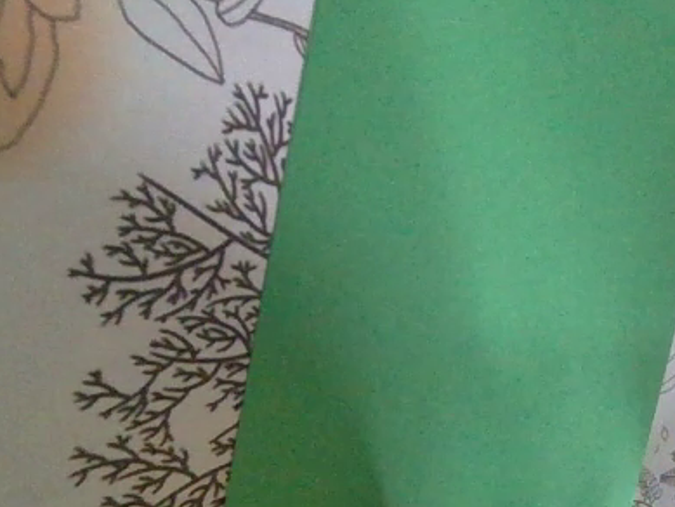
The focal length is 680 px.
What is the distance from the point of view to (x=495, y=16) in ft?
0.295

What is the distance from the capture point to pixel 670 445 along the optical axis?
151 mm

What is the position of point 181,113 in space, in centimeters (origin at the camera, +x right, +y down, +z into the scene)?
(-1.5, -1.3, 6.5)

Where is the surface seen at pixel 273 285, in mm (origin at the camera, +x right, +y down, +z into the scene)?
(-7, 4, 74)

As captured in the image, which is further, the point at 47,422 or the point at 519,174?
the point at 519,174

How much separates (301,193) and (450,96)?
0.026m

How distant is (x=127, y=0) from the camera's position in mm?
61

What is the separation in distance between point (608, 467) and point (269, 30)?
0.108 m

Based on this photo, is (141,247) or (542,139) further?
(542,139)

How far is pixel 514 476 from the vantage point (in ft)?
0.359

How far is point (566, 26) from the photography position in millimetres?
100

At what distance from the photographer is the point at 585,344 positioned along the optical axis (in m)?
0.117

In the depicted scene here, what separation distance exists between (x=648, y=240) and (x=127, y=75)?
0.334 feet

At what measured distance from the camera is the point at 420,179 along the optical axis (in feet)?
0.281

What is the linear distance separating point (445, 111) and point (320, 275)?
1.07 inches

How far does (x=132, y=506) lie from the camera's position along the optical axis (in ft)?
0.222

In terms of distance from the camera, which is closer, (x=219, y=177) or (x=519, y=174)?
(x=219, y=177)
